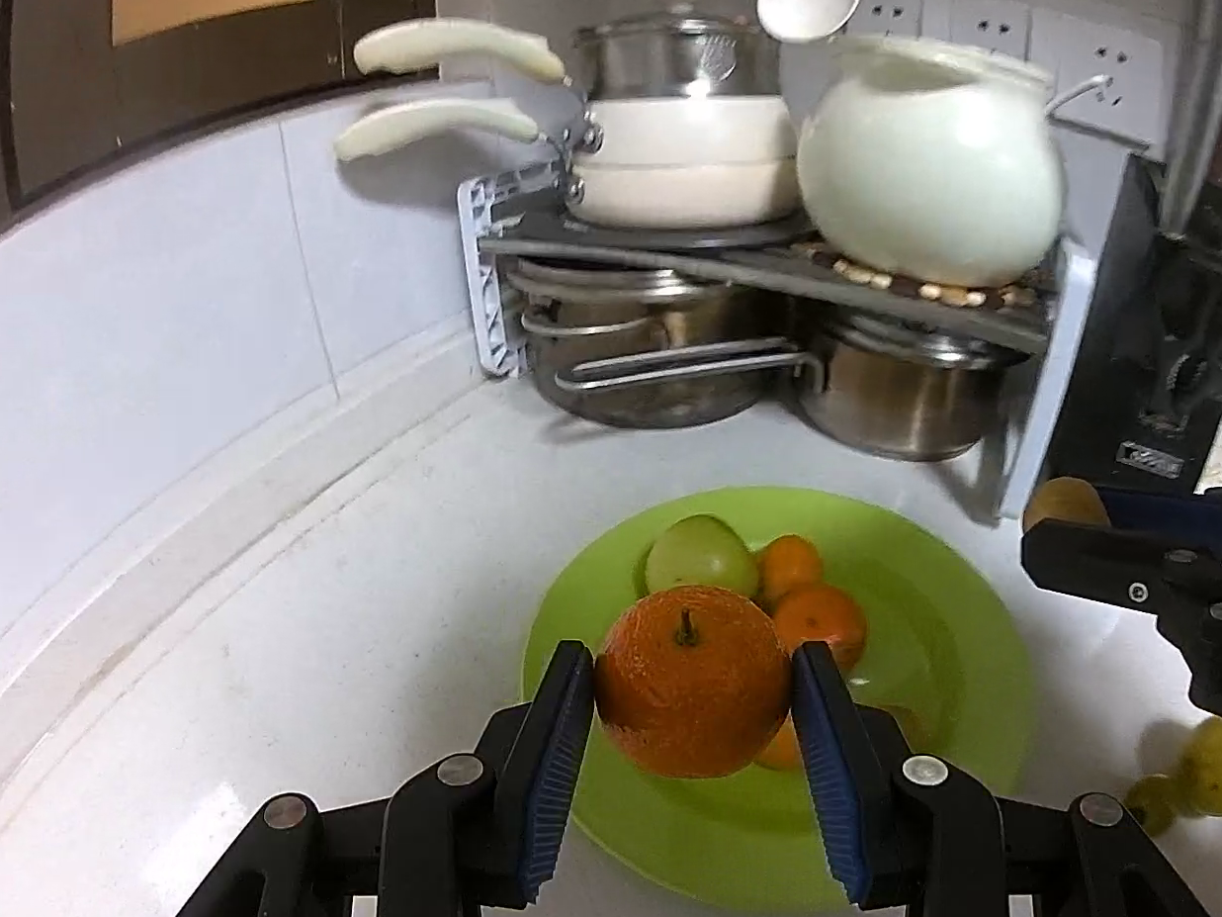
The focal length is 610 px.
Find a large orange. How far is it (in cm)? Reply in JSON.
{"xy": [689, 671], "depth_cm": 10.8}
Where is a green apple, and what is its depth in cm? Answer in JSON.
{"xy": [700, 550], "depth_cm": 25.8}
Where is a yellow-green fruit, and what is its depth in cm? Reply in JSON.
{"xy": [1151, 800], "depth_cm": 17.3}
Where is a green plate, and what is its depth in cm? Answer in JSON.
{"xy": [947, 658], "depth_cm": 25.6}
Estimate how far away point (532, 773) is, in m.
0.079
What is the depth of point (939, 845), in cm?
6.3
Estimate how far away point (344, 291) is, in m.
0.348
